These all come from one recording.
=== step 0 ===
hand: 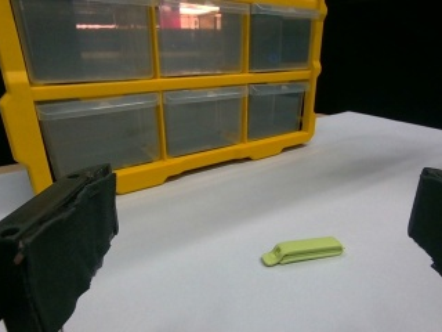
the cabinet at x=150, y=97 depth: 12.7in
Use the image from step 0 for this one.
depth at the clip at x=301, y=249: 8.8in
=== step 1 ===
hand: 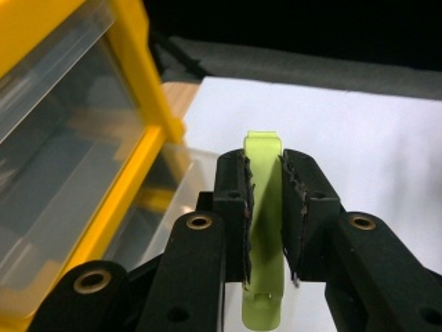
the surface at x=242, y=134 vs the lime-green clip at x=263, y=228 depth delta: 14.5in
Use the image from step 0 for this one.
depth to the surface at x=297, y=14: 15.5in
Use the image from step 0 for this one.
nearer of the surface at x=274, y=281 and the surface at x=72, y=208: The surface at x=72, y=208
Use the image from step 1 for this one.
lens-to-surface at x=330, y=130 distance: 17.4in
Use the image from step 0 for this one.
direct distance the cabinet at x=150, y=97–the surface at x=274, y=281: 8.8in
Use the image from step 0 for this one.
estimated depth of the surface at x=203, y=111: 14.6in
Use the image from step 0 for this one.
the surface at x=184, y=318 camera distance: 7.2in
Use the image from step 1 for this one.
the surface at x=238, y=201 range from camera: 2.9in
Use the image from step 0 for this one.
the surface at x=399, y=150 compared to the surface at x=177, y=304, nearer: The surface at x=177, y=304
